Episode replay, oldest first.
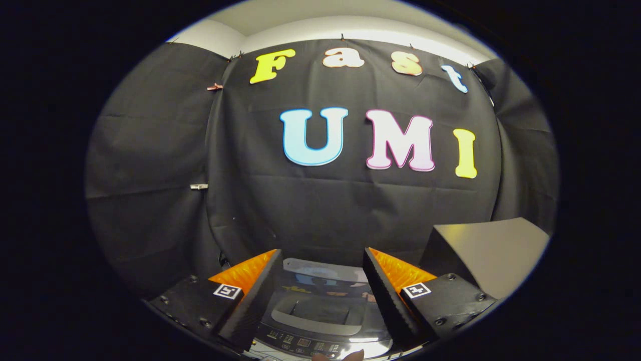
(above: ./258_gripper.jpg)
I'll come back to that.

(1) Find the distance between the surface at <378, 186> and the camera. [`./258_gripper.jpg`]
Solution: about 0.726 meters
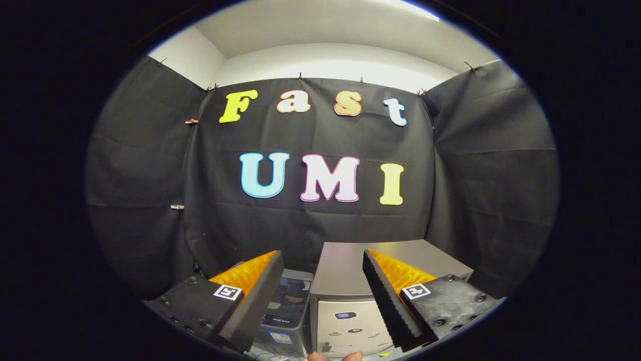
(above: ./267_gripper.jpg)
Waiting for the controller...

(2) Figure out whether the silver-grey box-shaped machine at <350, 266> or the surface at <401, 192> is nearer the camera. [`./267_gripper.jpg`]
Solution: the silver-grey box-shaped machine at <350, 266>
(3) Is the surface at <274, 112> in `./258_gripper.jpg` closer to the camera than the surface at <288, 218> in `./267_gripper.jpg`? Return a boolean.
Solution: true
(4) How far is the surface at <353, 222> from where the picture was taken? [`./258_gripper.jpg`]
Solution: about 0.758 meters
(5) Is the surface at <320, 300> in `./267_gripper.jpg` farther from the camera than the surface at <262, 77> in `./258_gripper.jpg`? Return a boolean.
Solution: false
